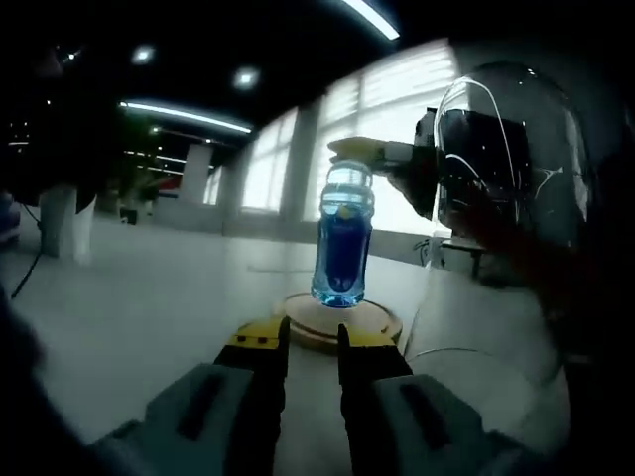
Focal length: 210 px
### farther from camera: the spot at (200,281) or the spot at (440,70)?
spot at (440,70)

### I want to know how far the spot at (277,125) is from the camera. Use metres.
3.48

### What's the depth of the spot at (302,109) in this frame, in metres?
2.92

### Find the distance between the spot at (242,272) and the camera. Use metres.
0.45

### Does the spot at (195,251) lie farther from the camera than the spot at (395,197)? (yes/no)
no

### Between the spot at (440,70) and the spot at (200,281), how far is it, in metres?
2.14

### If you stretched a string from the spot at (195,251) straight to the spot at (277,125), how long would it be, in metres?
3.57

